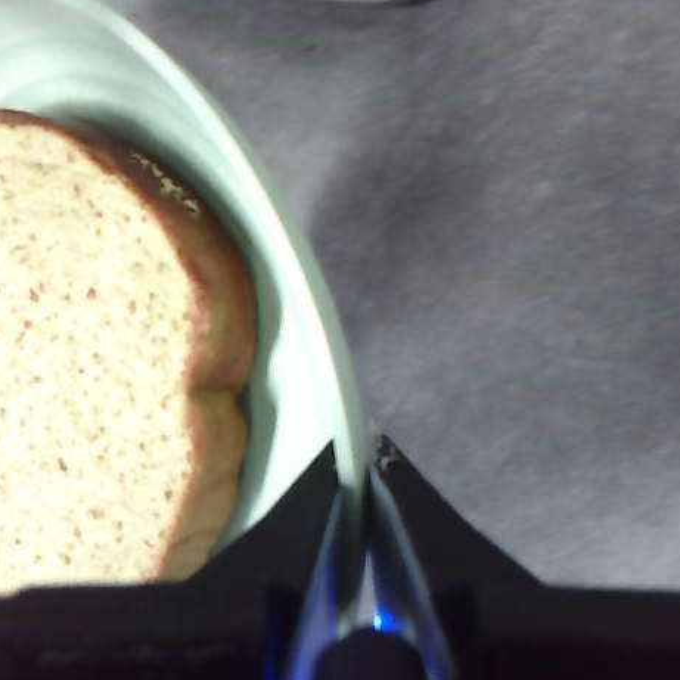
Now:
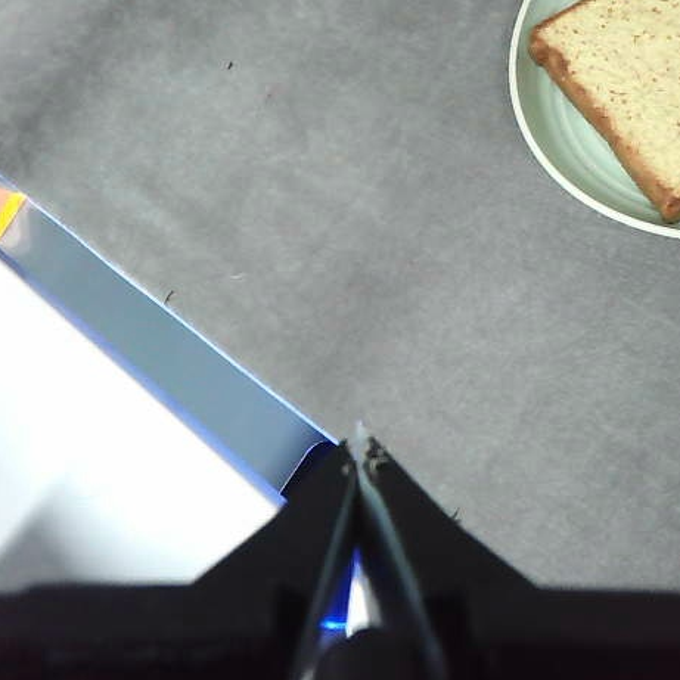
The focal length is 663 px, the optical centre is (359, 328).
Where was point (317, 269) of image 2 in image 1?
hidden
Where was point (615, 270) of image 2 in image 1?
[617, 415]
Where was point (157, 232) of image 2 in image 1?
hidden
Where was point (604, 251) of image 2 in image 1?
[599, 392]
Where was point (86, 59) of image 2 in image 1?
hidden
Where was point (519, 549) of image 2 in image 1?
out of view
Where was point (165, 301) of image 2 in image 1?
hidden
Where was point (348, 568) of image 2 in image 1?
on the gripper
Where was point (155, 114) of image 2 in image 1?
hidden
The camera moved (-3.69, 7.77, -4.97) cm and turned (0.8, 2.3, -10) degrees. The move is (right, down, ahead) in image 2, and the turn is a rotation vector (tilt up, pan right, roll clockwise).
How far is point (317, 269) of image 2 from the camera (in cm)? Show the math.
Match in image 1: hidden, so can't triangulate
Estimated depth ~ 36.3 cm
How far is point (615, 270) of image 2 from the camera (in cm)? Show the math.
Match in image 1: (617, 415)
Lens distortion: small
Corrected for the turn = (617, 415) rotated by (-0.8, -2.3, 10) degrees = (568, 464)
Disparity in y = 464 - 270 = 194 px
Pixels from centre = 464 - 328 = 136 px
Depth = (focal length * move down - pixels from centre * move ahead) / disparity = (663 * 7.77 - 136 * (-4.97)) / 194 = (5151.51 - (-675.92)) / 194 = 5827.43 / 194 = 30.0 cm
